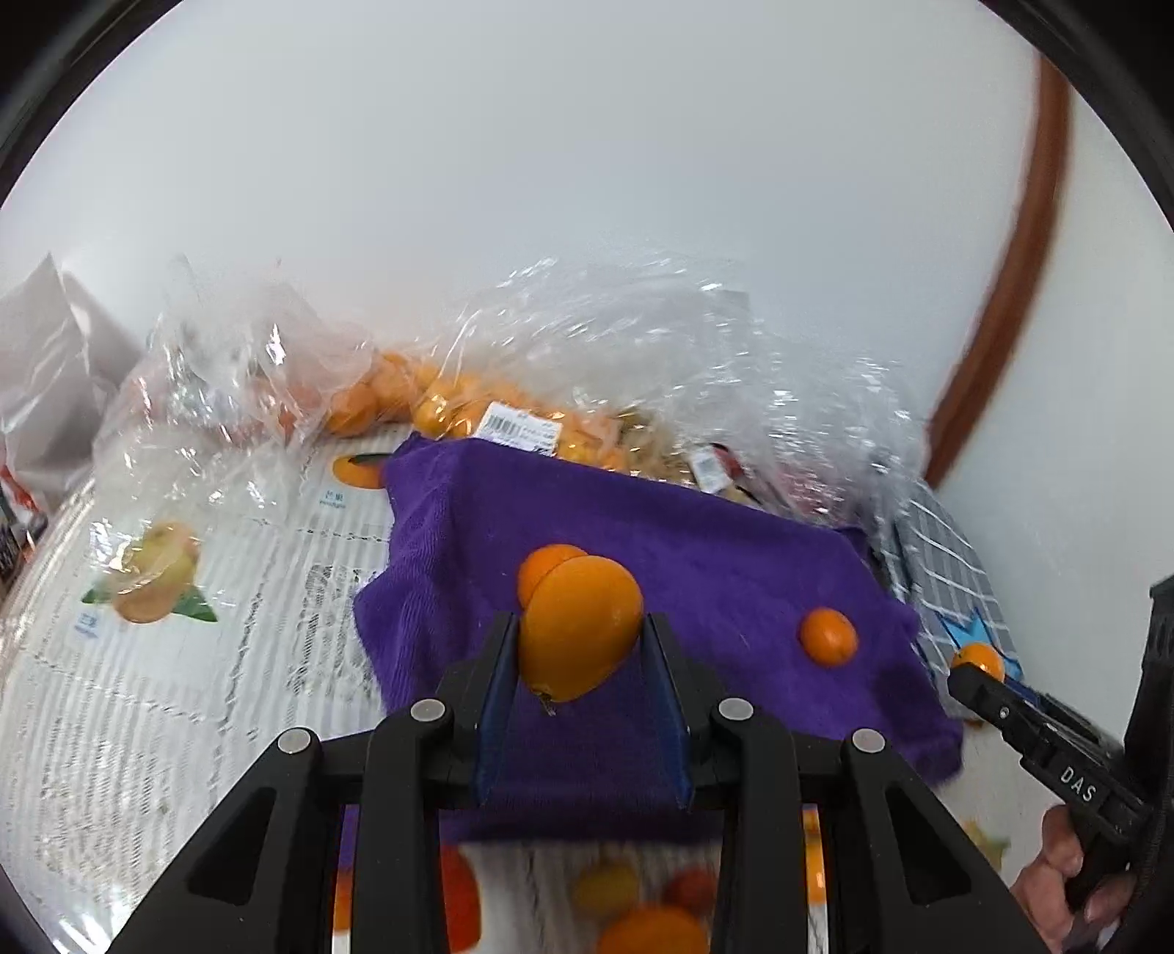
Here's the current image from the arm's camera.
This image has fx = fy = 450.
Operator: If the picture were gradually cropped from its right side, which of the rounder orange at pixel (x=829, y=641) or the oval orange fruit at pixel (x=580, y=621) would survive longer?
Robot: the oval orange fruit
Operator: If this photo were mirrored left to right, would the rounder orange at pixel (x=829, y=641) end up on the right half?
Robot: no
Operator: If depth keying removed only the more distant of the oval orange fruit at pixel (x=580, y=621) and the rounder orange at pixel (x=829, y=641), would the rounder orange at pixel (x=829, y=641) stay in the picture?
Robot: no
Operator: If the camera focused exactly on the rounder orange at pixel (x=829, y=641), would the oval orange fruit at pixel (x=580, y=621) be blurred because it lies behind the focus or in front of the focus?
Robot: in front of the focus
